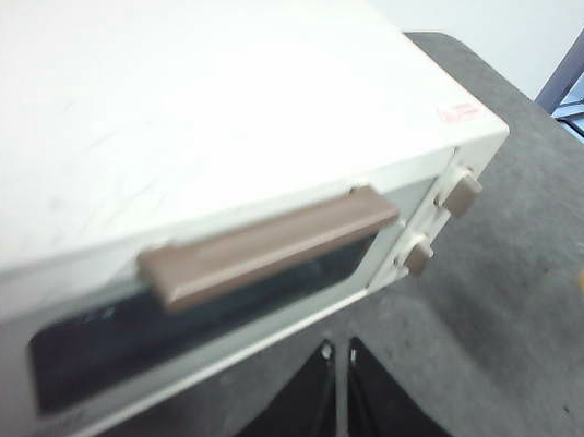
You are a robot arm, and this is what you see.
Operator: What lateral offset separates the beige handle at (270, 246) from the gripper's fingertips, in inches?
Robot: 1.3 inches to the left.
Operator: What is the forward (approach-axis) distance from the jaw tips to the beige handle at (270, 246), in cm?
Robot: 9.0 centimeters.
